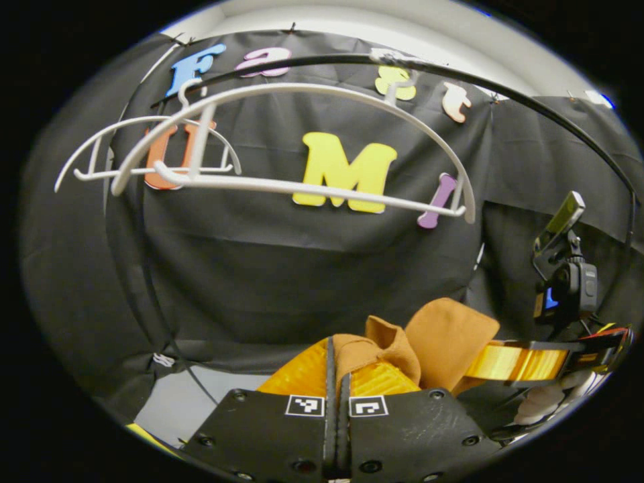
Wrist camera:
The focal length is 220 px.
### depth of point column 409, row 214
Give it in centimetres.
74.6 cm

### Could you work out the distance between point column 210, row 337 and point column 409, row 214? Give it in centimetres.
102.7 cm

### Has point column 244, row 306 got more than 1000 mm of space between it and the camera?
nope

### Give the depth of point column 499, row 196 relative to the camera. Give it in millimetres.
716 mm

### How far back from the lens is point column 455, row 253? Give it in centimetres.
83.2 cm

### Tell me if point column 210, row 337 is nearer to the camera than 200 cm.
yep

